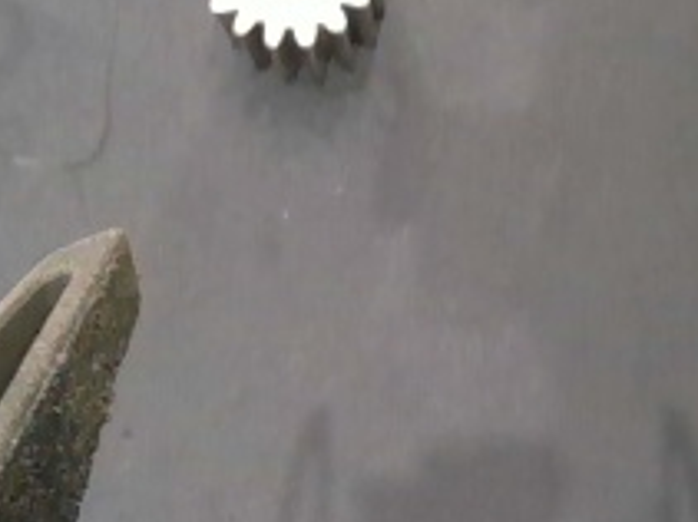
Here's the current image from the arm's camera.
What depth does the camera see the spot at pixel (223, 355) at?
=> 32.4 cm
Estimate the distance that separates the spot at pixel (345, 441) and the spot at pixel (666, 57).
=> 15.1 cm
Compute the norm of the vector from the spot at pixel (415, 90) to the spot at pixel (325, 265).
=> 6.0 cm
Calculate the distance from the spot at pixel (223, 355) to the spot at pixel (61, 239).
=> 6.1 cm
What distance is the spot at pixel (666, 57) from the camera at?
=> 32.3 cm
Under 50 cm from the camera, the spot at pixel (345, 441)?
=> yes
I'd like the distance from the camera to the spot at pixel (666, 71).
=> 32.2 cm
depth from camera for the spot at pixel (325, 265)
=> 32.5 cm
